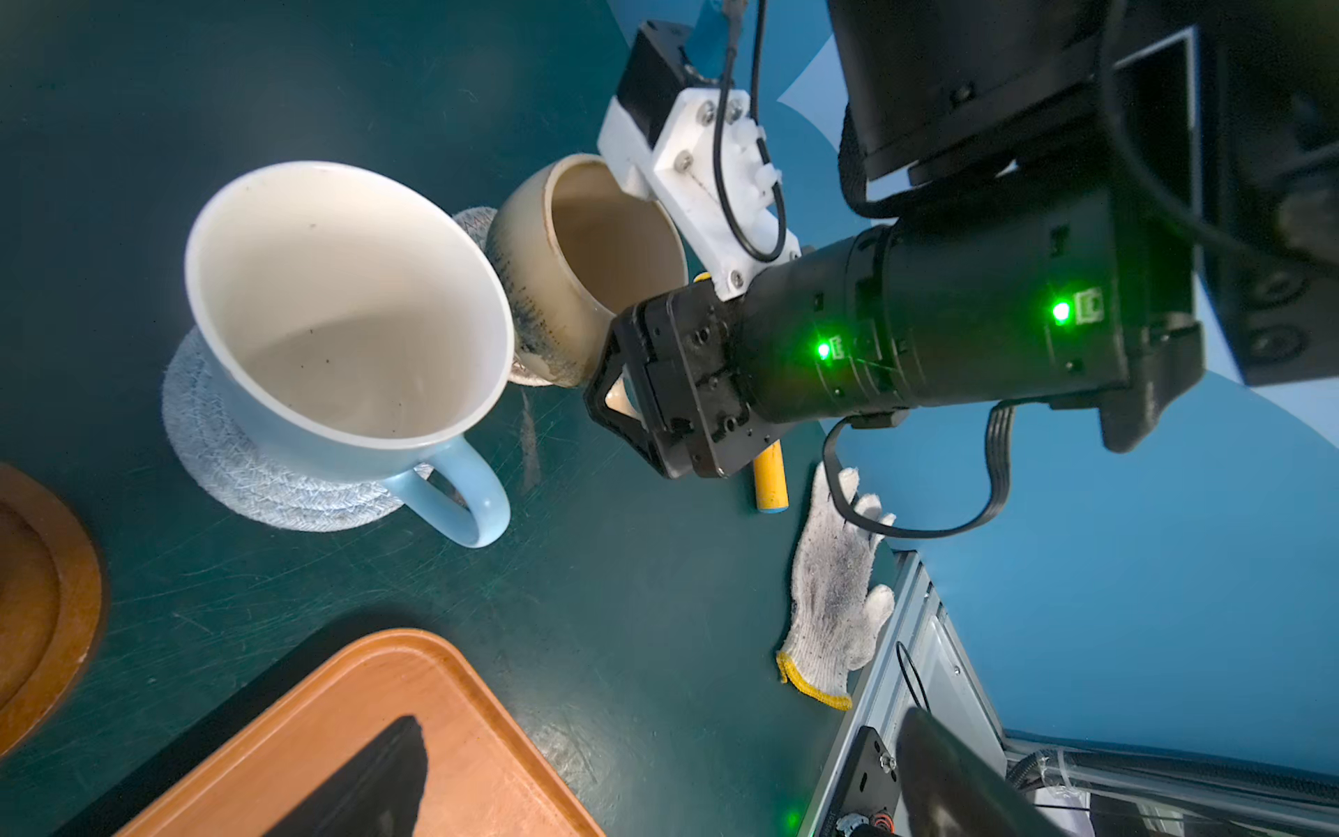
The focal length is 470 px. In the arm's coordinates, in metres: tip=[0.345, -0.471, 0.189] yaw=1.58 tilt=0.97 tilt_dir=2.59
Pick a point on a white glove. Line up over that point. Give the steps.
White glove: pixel (833, 602)
Going straight down, the gripper lands at: (436, 667)
Offset right in the image ≈ 0.322 m
Offset up in the image ≈ 0.030 m
Image right, in the arm's axes = (cos(yaw), sin(yaw)) = (cos(1.58), sin(1.58)) = (-0.009, 1.000)
Image up, in the arm's axes = (-sin(yaw), cos(yaw)) = (-1.000, -0.009)
Move = offset right × image right + offset up × image up = 0.322 × (-0.009, 1.000) + 0.030 × (-1.000, -0.009) = (-0.033, 0.322) m
New position = tip + move = (0.345, -0.471) + (-0.033, 0.322) = (0.312, -0.149) m
Length of the move = √((-0.033)² + 0.322²) = 0.324 m
Lined up already (within 0.02 m)? 0.324 ≥ 0.02, so no
